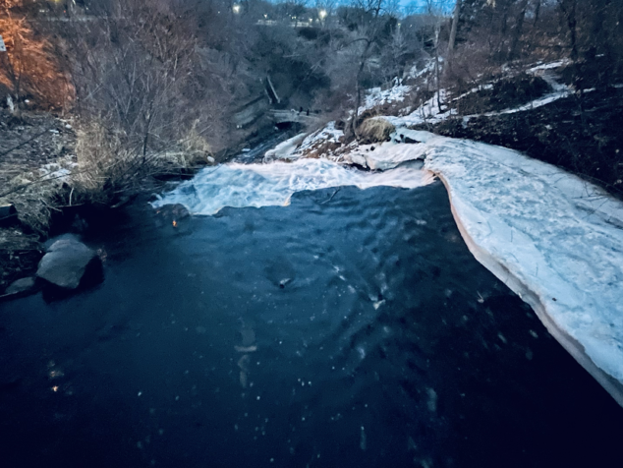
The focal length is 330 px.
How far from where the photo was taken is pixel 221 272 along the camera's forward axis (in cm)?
496

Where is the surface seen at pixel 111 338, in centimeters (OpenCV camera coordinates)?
(-234, 119, 385)

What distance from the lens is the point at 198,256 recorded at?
17.4 feet

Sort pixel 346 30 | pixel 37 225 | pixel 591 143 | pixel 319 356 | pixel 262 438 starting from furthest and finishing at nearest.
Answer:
1. pixel 346 30
2. pixel 591 143
3. pixel 37 225
4. pixel 319 356
5. pixel 262 438

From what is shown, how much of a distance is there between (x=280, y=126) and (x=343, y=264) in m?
21.9

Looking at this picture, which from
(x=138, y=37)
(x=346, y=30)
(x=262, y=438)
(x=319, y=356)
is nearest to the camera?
(x=262, y=438)

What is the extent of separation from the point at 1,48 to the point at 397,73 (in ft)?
71.2

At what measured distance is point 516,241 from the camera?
4.93 meters

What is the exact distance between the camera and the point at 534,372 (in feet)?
11.9

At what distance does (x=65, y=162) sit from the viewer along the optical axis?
713cm

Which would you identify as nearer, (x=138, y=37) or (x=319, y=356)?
(x=319, y=356)

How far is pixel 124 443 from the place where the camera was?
301 cm

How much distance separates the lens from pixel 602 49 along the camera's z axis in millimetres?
7746

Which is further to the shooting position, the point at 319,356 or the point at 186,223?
the point at 186,223

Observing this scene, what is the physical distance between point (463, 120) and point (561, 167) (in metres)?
3.48

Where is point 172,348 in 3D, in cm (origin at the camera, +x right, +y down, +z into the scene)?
(-160, 127, 383)

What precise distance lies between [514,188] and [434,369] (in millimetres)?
4014

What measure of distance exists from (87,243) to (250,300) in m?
3.12

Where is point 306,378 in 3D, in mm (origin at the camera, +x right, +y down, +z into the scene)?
(-74, 1467, 3608)

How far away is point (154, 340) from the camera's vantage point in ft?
12.8

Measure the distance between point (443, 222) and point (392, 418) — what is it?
362 cm

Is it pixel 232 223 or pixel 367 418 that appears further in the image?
pixel 232 223

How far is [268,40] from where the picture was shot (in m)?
28.3
